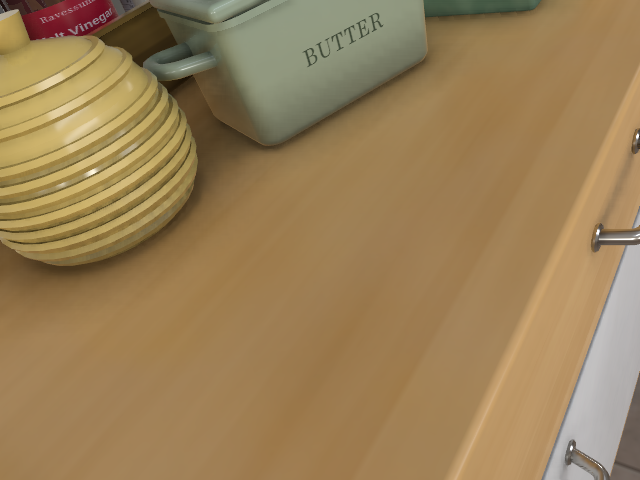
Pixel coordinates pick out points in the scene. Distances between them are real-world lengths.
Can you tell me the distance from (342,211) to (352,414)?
0.12 meters

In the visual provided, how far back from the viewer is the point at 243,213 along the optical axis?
312 millimetres

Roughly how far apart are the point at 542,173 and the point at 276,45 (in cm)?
16.4

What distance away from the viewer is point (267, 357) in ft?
0.74

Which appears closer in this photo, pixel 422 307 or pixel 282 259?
pixel 422 307

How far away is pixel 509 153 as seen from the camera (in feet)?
0.94

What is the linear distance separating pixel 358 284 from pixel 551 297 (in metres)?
0.08

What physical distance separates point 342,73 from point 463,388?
0.765 feet

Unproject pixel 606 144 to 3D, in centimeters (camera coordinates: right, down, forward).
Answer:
(13.7, -4.6, 27.1)

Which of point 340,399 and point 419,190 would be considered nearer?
point 340,399

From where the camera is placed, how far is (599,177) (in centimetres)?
26.2

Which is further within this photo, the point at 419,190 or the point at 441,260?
the point at 419,190

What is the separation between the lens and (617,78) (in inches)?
12.26

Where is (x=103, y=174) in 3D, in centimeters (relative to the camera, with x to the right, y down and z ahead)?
(-10.5, -3.2, 27.5)

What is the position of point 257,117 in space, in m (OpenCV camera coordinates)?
(-0.038, -0.075, 0.344)

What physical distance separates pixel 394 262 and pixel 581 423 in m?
0.37

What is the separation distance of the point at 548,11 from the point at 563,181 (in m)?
0.21

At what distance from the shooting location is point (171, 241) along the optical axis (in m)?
0.31

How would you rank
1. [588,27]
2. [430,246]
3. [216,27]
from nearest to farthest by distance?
1. [430,246]
2. [216,27]
3. [588,27]

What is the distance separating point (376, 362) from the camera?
208mm

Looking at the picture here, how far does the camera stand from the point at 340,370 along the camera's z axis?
8.27 inches

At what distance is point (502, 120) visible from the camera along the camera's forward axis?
0.31 meters

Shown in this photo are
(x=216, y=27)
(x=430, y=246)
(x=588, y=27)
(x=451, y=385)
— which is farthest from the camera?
(x=588, y=27)
